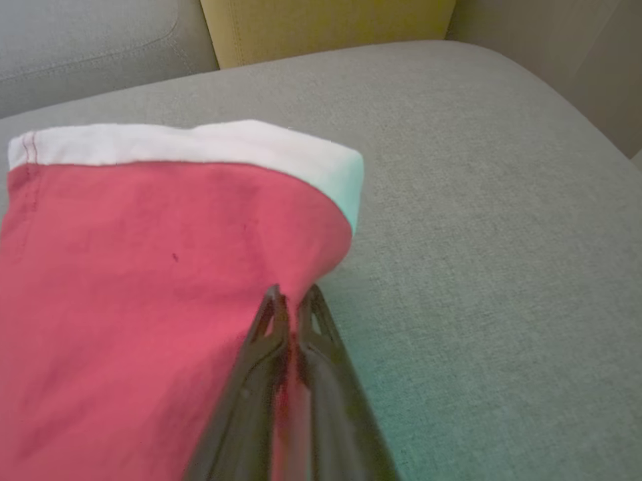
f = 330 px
3D dist the surface at (154,18) to the surface at (54,77) (cm) = 15
the surface at (154,18) depth beyond the surface at (516,188) (cm) = 21
distance from camera to the surface at (612,408) (cm) = 15
the surface at (482,176) depth from viewpoint (cm) = 23
the surface at (408,109) camera distance (cm) = 27
the surface at (54,77) z distance from camera (cm) = 38
line length the surface at (516,188) to the surface at (550,192) (cm) = 2
camera depth of the surface at (550,192) (cm) = 22
